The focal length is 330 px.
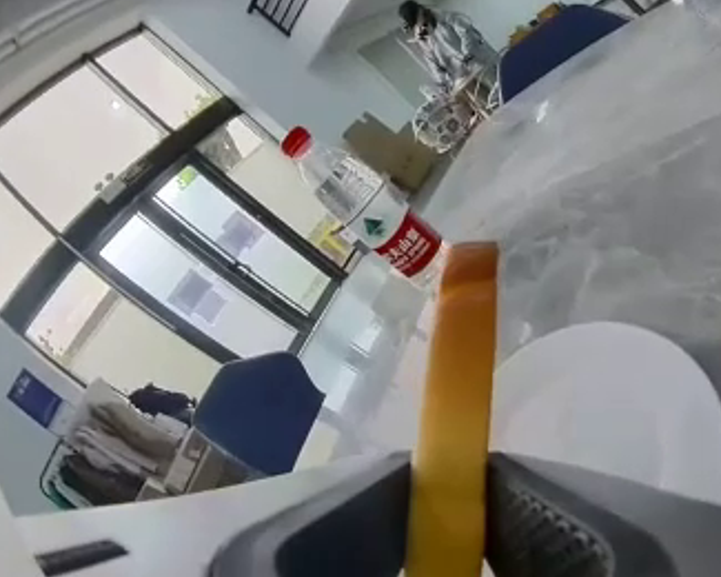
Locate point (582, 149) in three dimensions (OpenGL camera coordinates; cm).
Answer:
(23.6, 15.8, -30.0)

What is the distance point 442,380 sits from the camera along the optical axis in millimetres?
99

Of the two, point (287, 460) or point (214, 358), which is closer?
point (287, 460)

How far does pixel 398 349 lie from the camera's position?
361mm

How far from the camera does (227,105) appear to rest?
4.012 m

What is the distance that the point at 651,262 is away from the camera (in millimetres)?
157

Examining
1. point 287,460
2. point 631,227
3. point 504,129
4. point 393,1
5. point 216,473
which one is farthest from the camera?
point 393,1

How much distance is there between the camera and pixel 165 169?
3.556 meters

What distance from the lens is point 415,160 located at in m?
4.621

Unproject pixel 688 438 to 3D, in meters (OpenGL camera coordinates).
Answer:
(0.131, -0.064, -0.088)

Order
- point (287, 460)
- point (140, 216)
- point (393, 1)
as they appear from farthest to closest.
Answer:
1. point (393, 1)
2. point (140, 216)
3. point (287, 460)

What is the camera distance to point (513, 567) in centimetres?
7.1

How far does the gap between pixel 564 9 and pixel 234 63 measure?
449.6cm

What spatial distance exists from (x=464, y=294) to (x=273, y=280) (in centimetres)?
389.6

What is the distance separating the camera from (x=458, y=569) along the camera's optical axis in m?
0.078

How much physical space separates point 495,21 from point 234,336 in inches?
234.85

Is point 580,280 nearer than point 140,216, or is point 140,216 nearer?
point 580,280

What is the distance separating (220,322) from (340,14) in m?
3.980

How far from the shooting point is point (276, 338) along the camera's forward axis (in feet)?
12.300

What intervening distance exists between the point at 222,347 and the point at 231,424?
2707 millimetres

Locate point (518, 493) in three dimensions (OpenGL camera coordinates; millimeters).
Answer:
(40, -56, -74)

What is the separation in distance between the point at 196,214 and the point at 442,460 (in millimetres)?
4108

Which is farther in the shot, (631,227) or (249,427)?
(249,427)
